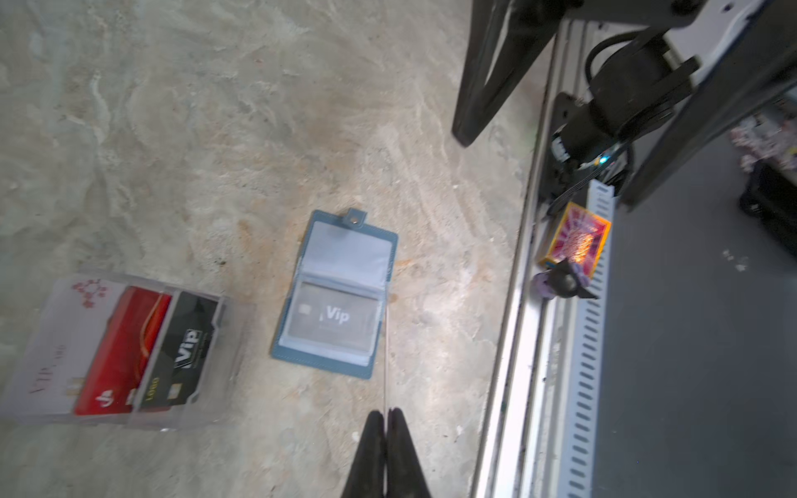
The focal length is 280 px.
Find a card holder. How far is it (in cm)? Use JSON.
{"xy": [333, 312], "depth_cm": 29.5}
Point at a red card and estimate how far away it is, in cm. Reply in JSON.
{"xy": [134, 325], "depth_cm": 22.0}
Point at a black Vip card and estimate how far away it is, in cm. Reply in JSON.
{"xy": [172, 381], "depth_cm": 23.1}
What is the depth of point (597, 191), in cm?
41.9
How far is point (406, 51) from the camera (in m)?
0.426
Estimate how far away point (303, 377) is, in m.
0.283
